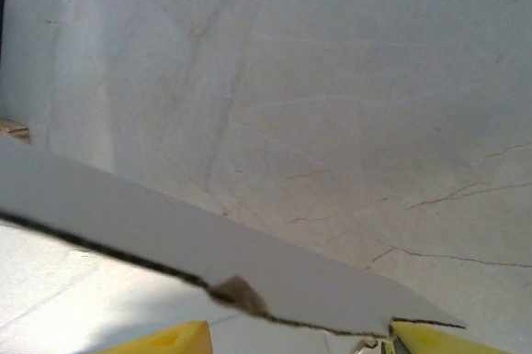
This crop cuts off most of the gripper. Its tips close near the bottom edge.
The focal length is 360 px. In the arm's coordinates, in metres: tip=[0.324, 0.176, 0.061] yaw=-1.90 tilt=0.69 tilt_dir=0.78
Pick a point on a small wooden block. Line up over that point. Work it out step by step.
Small wooden block: pixel (19, 131)
Where the gripper would land: (370, 284)
Gap right in the image ≈ -0.312 m
Gap up in the image ≈ 0.063 m
Image right, in the arm's axes = (cos(yaw), sin(yaw)) = (cos(-1.90), sin(-1.90)) = (-0.323, -0.946)
Image up, in the arm's axes = (-sin(yaw), cos(yaw)) = (0.946, -0.323)
Move = gap right × image right + gap up × image up = -0.312 × (-0.323, -0.946) + 0.063 × (0.946, -0.323) = (0.160, 0.275) m
Target = tip + move = (0.324, 0.176) + (0.160, 0.275) = (0.484, 0.451) m
Length of the move = √(0.160² + 0.275²) = 0.318 m
Already lined up (within 0.02 m)? 0.318 ≥ 0.02, so no
